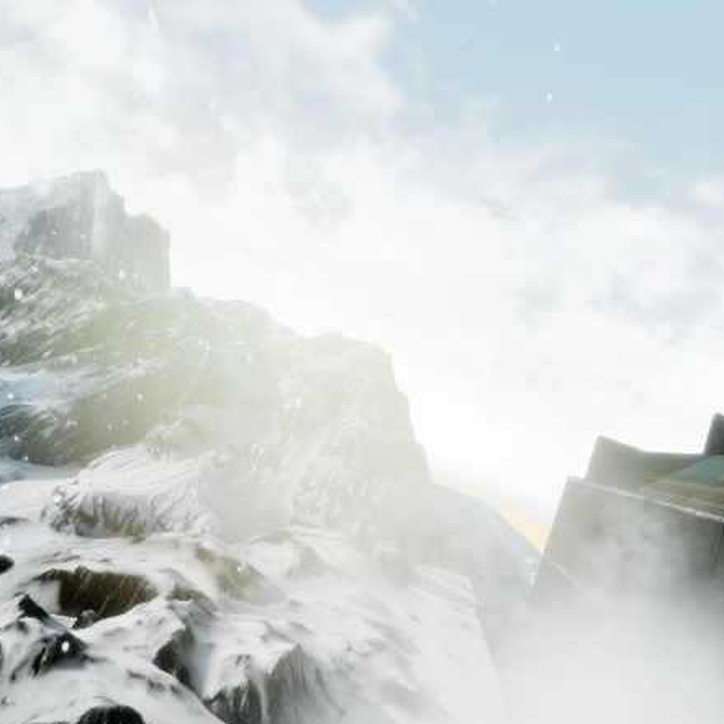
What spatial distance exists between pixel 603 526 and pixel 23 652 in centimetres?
688

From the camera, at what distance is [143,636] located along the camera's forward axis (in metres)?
4.81

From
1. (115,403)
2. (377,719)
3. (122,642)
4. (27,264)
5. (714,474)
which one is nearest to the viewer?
(122,642)

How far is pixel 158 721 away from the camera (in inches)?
158

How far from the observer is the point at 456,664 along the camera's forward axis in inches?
279

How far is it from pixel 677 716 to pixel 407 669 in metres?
2.76

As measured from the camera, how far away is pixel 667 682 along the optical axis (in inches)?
192

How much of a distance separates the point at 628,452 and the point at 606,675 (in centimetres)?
472

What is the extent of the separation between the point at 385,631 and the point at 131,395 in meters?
8.73

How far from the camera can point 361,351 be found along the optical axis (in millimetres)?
16127

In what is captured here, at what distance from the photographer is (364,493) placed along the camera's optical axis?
1267cm

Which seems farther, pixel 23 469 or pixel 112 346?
pixel 112 346

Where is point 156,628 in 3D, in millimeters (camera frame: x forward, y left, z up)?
(4863, 1877, -2415)

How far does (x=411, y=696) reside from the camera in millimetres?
5627

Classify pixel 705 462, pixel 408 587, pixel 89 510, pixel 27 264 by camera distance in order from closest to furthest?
pixel 705 462, pixel 89 510, pixel 408 587, pixel 27 264

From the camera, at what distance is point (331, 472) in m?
12.8

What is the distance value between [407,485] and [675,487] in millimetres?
7414

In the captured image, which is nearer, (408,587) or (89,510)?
(89,510)

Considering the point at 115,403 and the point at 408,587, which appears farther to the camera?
the point at 115,403

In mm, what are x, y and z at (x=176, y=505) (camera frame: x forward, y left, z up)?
(10007, 3529, -2697)

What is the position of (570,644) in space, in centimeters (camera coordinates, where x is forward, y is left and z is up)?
(724, -279, -377)

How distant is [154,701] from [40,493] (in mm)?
6560

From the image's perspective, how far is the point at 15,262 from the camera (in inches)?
779
